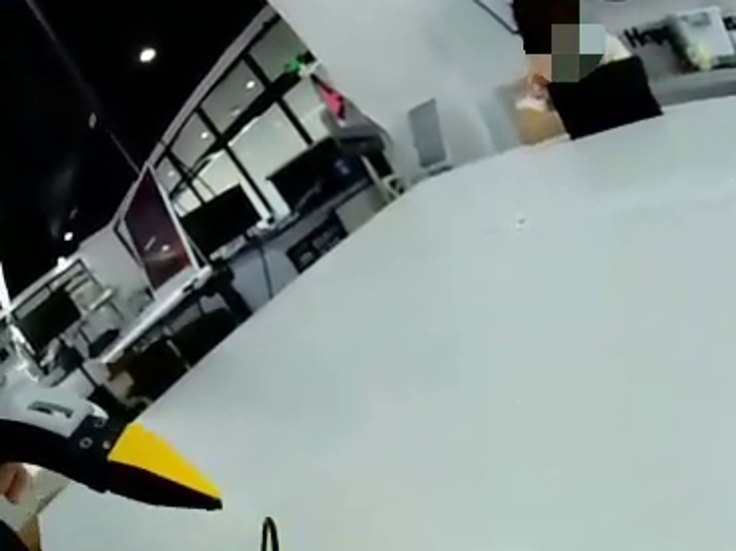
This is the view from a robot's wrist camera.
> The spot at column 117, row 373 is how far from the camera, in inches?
122.1 inches
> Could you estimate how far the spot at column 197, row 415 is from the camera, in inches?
17.1 inches
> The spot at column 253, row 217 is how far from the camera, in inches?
108.3 inches
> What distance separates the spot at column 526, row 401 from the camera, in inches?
8.5 inches
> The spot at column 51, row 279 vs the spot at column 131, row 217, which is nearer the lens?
the spot at column 131, row 217
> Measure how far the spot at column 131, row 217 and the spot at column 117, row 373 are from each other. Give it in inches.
114.1 inches
